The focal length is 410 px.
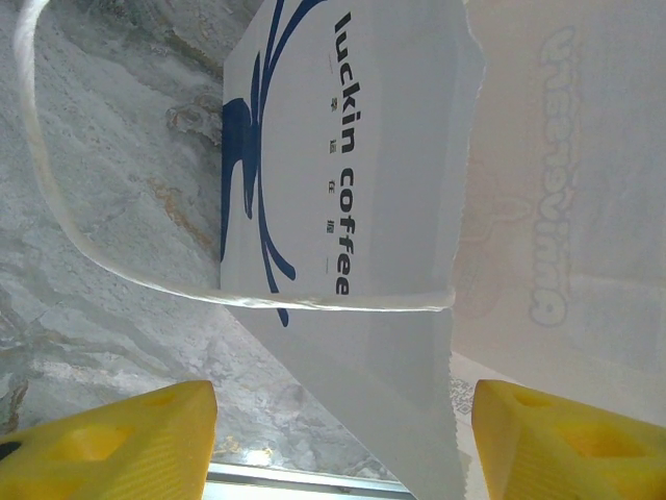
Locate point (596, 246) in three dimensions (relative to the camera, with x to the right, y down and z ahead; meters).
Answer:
(0.125, -0.002, 0.196)

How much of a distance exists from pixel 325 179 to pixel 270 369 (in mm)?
275

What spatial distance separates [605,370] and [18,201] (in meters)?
0.379

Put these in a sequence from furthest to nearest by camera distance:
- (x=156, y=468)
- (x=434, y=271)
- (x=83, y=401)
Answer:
(x=83, y=401)
(x=434, y=271)
(x=156, y=468)

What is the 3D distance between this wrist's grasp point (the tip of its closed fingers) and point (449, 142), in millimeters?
70

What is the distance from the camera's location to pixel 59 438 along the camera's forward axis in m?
0.065

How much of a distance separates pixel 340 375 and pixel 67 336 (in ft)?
0.858

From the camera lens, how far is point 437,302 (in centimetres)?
10.3

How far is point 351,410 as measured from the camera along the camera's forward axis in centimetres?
15.7

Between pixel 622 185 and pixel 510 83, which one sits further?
pixel 510 83

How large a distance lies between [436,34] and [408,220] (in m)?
0.051

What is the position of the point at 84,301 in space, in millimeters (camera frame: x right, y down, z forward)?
(-199, 40, 317)

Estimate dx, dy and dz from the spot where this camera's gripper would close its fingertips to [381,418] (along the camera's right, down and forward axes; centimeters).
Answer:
(1.3, 2.2, 4.5)

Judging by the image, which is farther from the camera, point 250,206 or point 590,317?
point 250,206

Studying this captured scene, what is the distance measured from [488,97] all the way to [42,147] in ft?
1.034

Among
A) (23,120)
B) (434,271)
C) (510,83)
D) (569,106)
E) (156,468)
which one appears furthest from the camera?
(23,120)

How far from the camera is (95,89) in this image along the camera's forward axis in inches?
11.99

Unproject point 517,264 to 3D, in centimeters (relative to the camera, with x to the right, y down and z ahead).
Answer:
(10.3, 0.8, 23.4)

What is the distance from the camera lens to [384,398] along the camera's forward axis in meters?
0.135

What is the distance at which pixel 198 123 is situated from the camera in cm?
34.2

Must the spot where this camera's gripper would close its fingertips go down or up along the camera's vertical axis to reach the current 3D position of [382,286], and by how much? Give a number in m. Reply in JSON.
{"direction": "up", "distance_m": 0.023}

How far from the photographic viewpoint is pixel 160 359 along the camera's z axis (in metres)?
0.349

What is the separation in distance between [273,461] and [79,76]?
382mm

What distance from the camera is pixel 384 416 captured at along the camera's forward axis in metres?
0.136

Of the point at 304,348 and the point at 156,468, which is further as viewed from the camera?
the point at 304,348

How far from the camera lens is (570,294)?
205mm

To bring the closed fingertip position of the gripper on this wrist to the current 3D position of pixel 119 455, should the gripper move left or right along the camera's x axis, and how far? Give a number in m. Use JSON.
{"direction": "left", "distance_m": 0.034}
